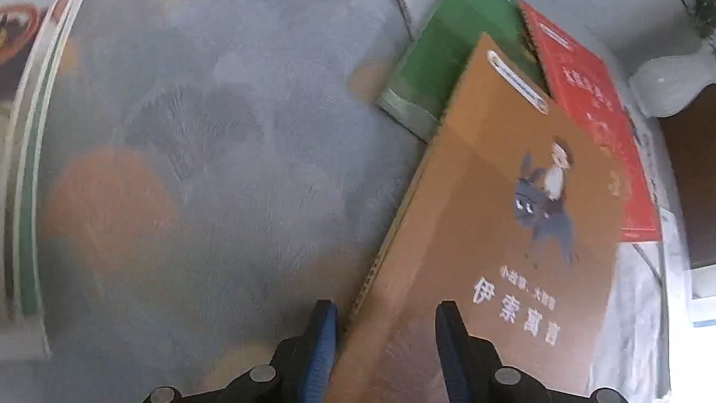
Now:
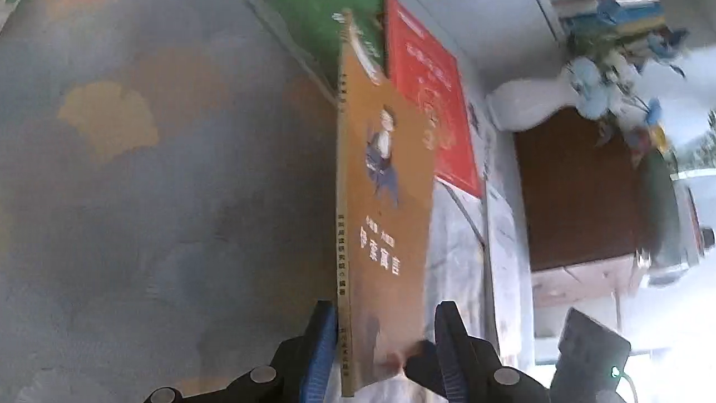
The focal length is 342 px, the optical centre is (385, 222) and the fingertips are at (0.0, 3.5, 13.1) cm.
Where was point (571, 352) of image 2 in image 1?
out of view
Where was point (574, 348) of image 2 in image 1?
out of view
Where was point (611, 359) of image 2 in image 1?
out of view
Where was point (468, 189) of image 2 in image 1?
[651, 236]
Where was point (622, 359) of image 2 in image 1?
out of view
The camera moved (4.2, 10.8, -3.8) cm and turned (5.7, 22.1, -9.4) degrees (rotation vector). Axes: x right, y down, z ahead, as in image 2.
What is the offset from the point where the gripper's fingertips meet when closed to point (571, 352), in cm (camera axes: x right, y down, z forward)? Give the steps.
Same point in image 1: out of view, so can't triangulate
Depth by eye ≈ 21.4 cm
Right of the camera ≈ 13.8 cm
Down from the camera ≈ 9.7 cm
Offset = (right, down, depth) − fingertips = (13.8, 9.7, 21.4) − (0.0, 3.5, 13.1) = (13.8, 6.2, 8.3) cm
Between the fingers? no
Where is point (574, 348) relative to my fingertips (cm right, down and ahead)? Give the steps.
Same point in image 1: out of view, so can't triangulate
Depth by eye ≈ 21.1 cm
Right of the camera ≈ 13.8 cm
Down from the camera ≈ 9.3 cm
Offset = (right, down, depth) − fingertips = (13.8, 9.3, 21.1) − (0.0, 3.5, 13.1) = (13.8, 5.8, 8.0) cm
Between the fingers? no
